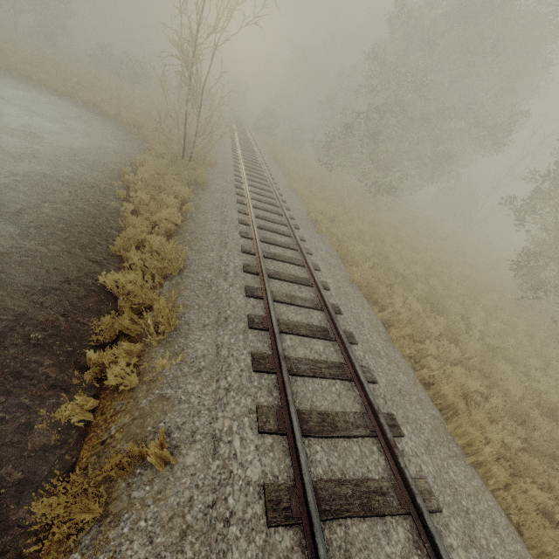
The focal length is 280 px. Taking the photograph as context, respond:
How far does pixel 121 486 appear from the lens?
303cm

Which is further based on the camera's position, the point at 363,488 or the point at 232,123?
the point at 232,123

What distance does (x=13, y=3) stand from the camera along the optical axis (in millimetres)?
30750

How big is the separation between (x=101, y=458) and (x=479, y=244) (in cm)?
3132

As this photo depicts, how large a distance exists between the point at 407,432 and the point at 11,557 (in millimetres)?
5149

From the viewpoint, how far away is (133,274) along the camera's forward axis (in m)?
5.61

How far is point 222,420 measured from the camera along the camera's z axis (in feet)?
12.6

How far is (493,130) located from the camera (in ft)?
55.2

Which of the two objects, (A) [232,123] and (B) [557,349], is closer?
(B) [557,349]

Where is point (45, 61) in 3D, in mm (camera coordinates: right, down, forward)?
(-18913, -17640, 22625)

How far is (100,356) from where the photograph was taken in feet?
14.2

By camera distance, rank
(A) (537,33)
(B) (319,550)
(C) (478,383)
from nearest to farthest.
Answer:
(B) (319,550) → (C) (478,383) → (A) (537,33)

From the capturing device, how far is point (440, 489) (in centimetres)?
408

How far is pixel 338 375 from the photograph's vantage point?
5.14 m

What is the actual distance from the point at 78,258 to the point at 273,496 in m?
6.30

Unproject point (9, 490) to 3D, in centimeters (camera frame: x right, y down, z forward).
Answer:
(-297, 232, 307)

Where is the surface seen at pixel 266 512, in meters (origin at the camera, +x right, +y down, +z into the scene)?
(-0.14, 2.55, 3.06)

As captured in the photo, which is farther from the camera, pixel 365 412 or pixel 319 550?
pixel 365 412

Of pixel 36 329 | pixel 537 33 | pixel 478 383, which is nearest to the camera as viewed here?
pixel 36 329

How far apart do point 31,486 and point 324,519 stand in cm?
334

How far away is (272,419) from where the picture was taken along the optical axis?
156 inches
